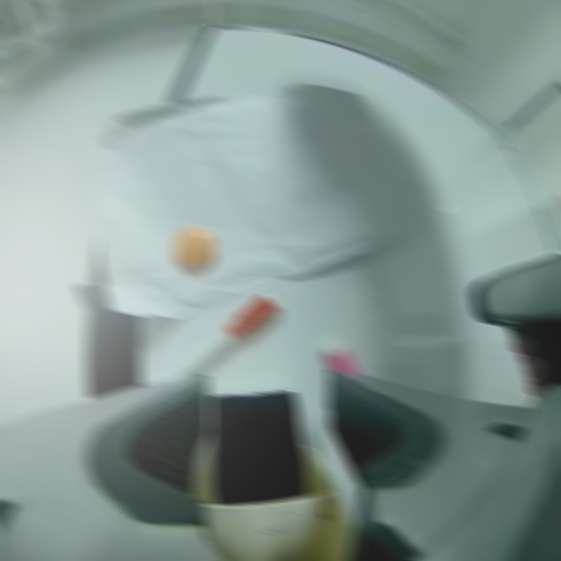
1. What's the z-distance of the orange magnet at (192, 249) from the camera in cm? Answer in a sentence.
The camera's distance to the orange magnet at (192, 249) comes out to 13.8 cm.
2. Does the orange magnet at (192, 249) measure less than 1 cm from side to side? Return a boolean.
false
